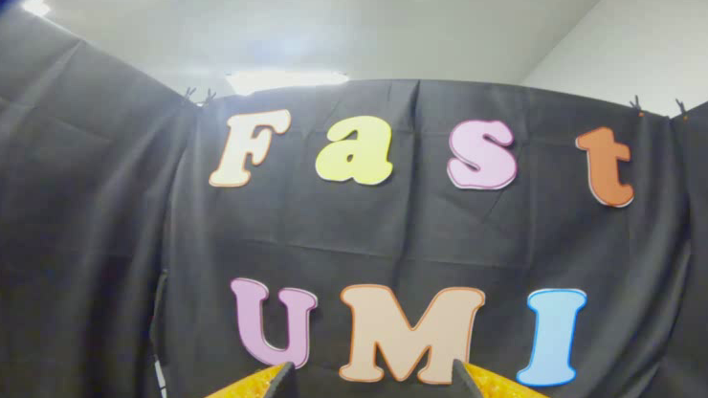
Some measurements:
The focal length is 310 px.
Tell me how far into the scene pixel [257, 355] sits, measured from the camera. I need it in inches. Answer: 31.4 inches
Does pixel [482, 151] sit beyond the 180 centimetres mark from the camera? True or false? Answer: false
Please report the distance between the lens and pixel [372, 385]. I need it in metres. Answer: 0.664 metres
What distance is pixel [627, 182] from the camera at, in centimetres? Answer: 61.7 centimetres
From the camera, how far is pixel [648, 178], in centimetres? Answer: 58.8 centimetres
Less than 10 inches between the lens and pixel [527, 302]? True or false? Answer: false
